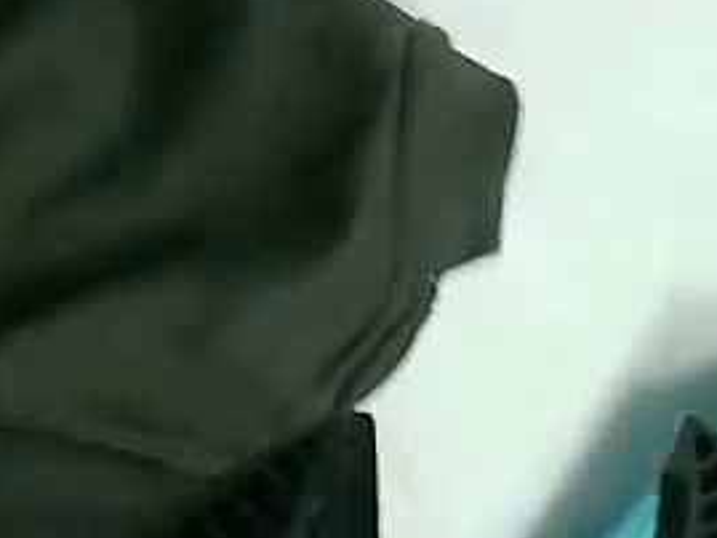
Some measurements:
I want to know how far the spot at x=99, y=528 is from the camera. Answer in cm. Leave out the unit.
23.9

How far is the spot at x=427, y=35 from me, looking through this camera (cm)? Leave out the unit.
27.1

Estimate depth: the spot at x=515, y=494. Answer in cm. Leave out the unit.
27.2

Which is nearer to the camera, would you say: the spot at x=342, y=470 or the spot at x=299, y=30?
spot at x=342, y=470

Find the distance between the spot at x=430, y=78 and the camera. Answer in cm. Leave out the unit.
27.0

